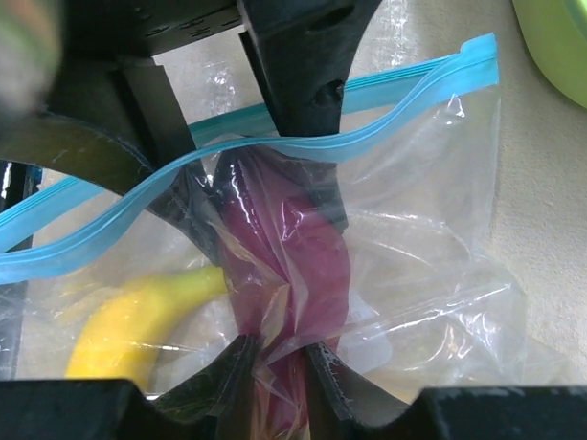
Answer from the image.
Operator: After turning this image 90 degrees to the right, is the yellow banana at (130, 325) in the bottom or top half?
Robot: top
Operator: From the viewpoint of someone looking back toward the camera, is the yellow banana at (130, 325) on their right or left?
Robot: right
